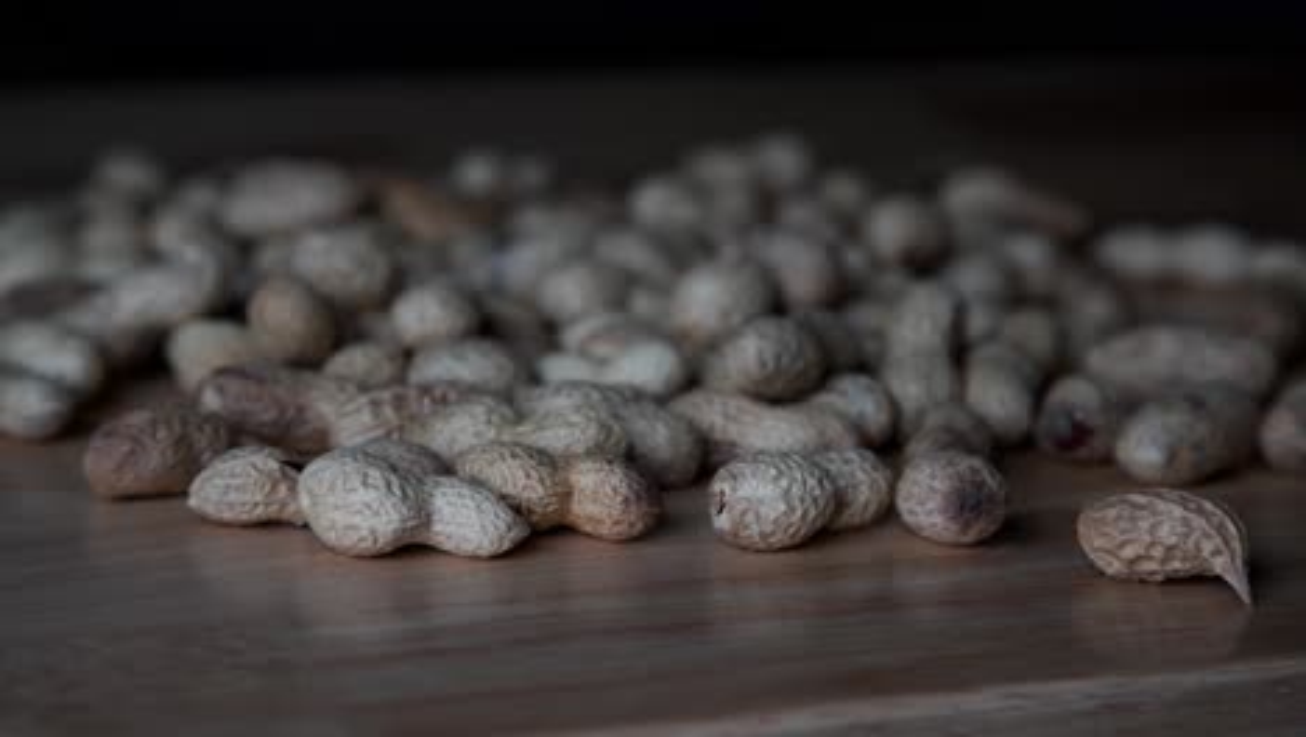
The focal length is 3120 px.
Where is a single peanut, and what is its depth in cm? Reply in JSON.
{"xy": [403, 509], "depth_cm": 46.7}
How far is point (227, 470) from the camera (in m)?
0.48
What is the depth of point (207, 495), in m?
0.48
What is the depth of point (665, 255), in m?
0.61
